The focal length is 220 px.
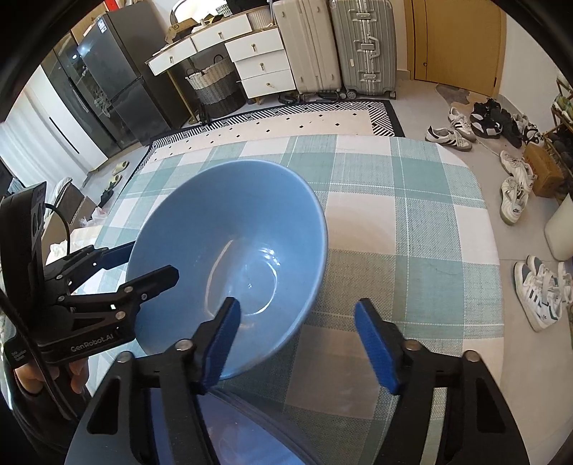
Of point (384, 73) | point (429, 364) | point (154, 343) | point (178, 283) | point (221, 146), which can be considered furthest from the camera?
point (384, 73)

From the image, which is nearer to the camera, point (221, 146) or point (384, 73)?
point (221, 146)

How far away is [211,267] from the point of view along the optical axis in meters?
0.22

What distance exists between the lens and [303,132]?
3.675 feet

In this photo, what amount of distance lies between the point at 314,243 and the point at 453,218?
7.24 inches

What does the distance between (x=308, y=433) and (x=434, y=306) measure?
0.17 metres

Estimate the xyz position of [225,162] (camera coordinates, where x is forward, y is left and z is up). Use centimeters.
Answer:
(18.7, 6.6, 7.8)

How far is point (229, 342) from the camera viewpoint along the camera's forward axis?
0.304 feet

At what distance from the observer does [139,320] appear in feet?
0.46

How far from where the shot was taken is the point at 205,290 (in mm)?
213

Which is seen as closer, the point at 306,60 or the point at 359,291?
the point at 359,291

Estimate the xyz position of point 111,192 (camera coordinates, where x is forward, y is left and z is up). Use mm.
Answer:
(1461, 1736, 503)

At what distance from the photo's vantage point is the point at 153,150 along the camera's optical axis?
1584 mm

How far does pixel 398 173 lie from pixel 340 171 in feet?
0.26

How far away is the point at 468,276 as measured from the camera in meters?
0.18

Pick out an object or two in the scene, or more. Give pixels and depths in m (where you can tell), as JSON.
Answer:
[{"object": "wooden door", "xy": [458, 39]}, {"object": "black fridge", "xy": [107, 79]}, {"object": "patterned rug", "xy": [304, 122], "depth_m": 1.176}]

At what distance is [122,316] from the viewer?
0.11 m

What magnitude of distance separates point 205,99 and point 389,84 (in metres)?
1.39
